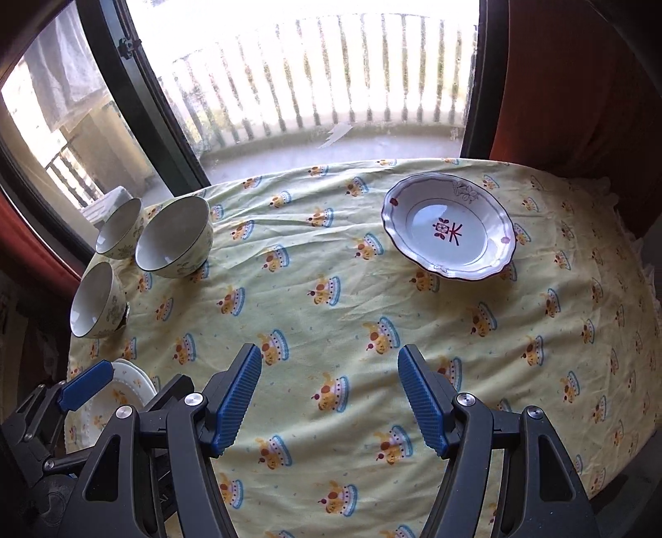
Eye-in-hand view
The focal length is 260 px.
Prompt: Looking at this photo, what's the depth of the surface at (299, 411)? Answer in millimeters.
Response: Approx. 230 mm

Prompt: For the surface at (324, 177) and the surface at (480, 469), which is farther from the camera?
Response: The surface at (324, 177)

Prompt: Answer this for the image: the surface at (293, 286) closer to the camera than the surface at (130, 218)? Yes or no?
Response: Yes

